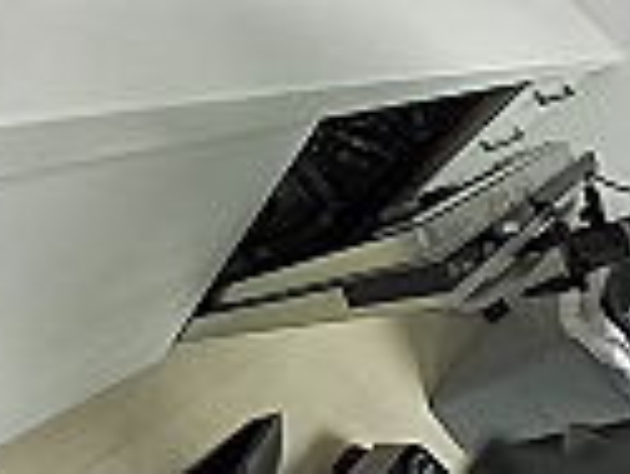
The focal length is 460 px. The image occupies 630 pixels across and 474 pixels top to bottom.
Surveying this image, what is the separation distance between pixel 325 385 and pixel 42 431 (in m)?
0.654

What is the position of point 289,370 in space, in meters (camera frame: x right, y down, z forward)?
(-0.066, 0.361, 1.243)

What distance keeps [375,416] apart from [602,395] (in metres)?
0.584

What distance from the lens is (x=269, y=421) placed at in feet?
0.564

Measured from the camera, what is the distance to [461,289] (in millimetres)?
431

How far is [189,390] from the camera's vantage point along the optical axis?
1.087m

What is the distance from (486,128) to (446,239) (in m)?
0.579

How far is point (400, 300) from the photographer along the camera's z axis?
46.0 centimetres

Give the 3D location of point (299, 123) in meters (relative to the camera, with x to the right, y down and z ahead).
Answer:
(-0.013, -0.104, 0.421)

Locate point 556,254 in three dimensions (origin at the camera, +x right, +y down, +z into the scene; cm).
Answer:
(30.0, 2.2, 54.8)

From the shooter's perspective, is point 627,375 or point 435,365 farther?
point 435,365

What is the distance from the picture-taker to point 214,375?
44.72 inches

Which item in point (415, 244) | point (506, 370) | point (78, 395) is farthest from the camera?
point (506, 370)

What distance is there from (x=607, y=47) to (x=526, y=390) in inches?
34.25

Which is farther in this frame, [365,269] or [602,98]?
[602,98]

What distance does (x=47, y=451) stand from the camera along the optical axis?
913mm

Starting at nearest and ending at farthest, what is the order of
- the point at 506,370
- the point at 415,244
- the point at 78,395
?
the point at 415,244, the point at 78,395, the point at 506,370

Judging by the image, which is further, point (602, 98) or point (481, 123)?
point (602, 98)

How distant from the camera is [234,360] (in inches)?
46.62

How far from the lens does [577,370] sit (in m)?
0.996

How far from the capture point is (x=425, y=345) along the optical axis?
154.2 cm

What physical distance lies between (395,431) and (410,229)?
1.042 m

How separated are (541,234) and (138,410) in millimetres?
897
